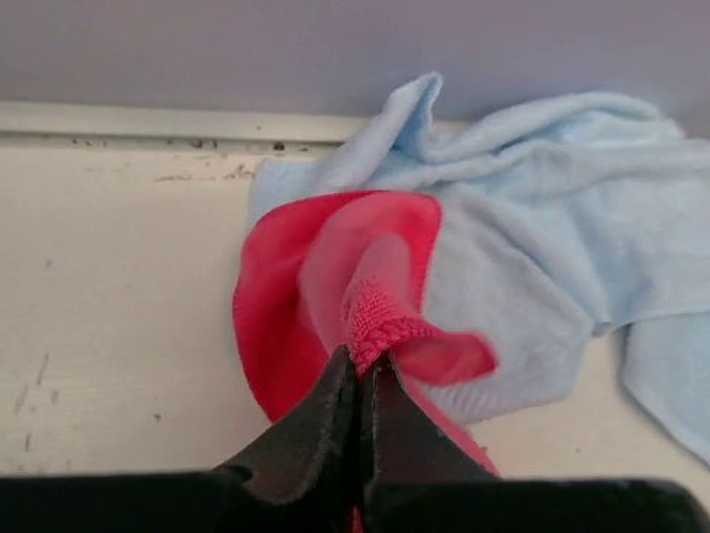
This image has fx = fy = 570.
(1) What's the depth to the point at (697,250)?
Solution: 16.2 inches or so.
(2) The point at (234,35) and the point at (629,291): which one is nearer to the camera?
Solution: It looks like the point at (234,35) is nearer.
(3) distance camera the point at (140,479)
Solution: Around 1.4 inches.
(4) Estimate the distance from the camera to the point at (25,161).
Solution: It's roughly 13.8 inches from the lens.
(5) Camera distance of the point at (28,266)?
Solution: Depth: 13.2 inches.
